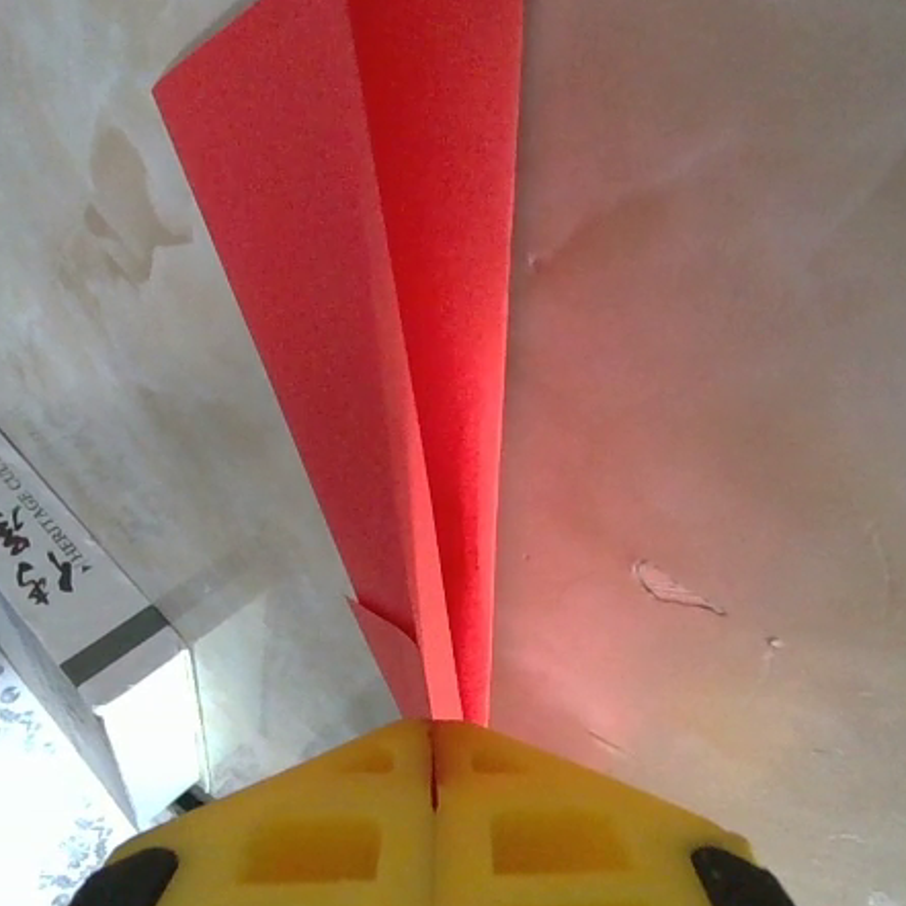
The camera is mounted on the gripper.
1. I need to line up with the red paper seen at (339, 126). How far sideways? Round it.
1cm to the left
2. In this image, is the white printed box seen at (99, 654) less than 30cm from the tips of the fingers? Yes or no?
yes
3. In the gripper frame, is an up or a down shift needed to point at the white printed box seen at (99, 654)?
down
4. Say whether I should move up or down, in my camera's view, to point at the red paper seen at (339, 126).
up
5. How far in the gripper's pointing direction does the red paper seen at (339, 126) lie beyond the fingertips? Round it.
around 4cm
